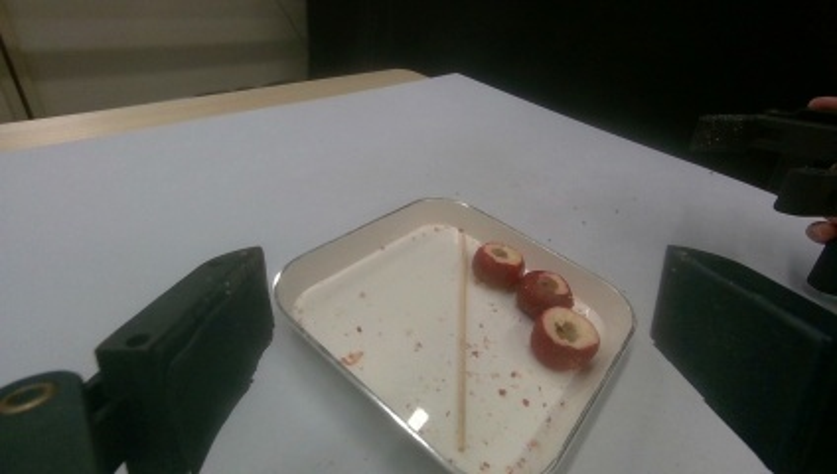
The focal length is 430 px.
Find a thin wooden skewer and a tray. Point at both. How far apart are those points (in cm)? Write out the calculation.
Thin wooden skewer: at (462, 241), depth ≈ 28.4 cm
Tray: at (368, 291), depth ≈ 23.3 cm
Offset across the image ≈ 6.2 cm
Depth offset = 28.4 - 23.3 = 5.1 cm
Total distance = √(offset across the image² + depth offset²) = √(6.2² + 5.1²) = 8.0 cm
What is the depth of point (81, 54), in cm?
114.6
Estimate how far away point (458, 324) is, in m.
0.223
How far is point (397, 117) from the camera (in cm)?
45.4
